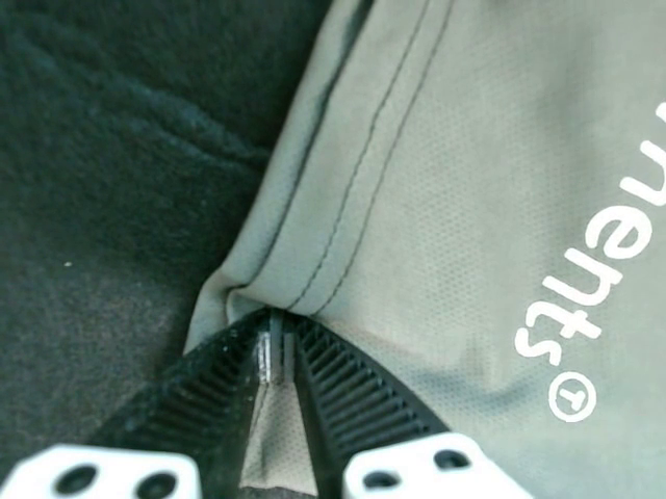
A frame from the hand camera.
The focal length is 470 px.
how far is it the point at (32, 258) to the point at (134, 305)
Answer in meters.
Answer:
My estimate is 0.033 m.
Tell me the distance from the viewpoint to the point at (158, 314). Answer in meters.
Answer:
0.138 m, roughly.
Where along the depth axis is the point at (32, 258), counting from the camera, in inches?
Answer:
5.4 in, roughly.
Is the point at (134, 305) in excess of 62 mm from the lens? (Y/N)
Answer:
Y
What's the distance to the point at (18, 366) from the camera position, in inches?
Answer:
Approximately 5.7 in.
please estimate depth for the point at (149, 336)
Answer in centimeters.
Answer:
The depth is 13.9 cm.
